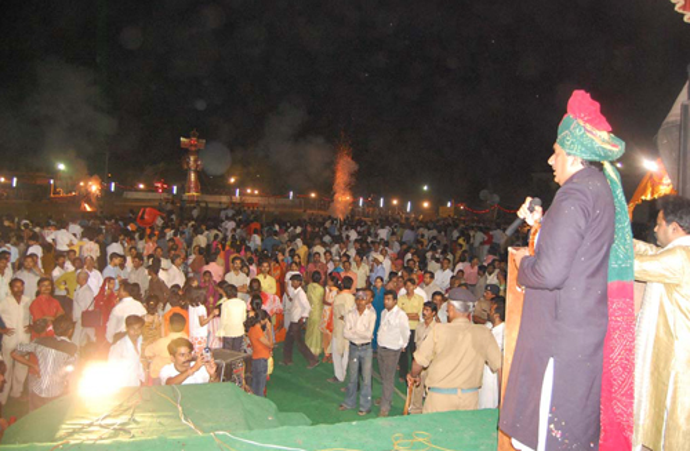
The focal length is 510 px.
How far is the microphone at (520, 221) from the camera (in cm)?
230.1
